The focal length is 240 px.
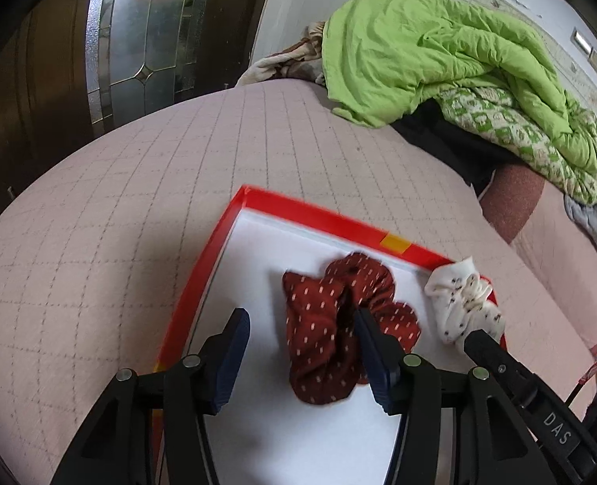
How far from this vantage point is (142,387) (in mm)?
60

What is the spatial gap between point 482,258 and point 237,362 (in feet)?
1.15

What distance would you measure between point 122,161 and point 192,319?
0.20 metres

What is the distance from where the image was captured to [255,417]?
0.10 m

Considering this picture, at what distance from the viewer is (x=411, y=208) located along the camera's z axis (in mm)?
280

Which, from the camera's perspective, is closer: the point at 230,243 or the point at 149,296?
the point at 149,296

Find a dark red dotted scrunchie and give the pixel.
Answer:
[324,334]

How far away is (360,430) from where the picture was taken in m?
0.11

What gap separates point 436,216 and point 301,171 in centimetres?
19.1

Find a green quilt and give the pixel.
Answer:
(422, 56)

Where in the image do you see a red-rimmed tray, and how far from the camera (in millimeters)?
(226, 224), 159 millimeters

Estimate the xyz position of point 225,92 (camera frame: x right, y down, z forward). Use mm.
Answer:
(-134, -276, 368)

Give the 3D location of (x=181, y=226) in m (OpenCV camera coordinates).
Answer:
(-0.091, -0.013, 0.172)

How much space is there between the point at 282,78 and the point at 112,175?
46.5 cm

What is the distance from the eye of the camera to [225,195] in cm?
20.6

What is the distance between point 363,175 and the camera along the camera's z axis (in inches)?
11.43

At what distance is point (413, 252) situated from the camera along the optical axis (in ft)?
0.62

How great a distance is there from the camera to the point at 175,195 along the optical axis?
190mm

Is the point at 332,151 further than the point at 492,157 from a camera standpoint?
No

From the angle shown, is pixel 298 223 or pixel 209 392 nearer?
pixel 209 392
